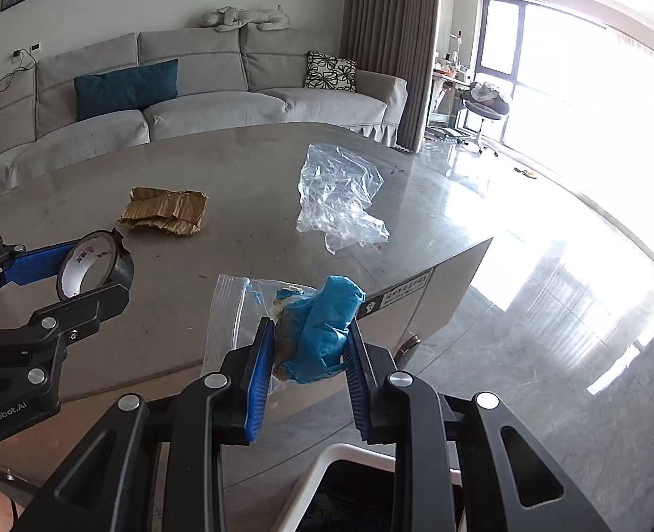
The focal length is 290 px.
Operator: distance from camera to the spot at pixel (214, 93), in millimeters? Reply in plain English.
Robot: From the lens, the spot at pixel (214, 93) is about 1393 mm away.
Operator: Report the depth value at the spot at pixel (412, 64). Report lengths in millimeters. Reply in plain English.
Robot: The camera is separated from the spot at pixel (412, 64) by 1730 mm.
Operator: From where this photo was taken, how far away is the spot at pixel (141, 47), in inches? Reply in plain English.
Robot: The estimated depth of the spot at pixel (141, 47) from the camera is 45.7 in.
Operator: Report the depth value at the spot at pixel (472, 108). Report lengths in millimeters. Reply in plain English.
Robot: The estimated depth of the spot at pixel (472, 108) from the camera is 2535 mm.
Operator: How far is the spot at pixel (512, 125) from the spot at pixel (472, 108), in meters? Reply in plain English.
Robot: As the crow flies, the spot at pixel (512, 125) to the spot at pixel (472, 108) is 0.879 m.
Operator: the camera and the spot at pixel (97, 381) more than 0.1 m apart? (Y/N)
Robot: Y
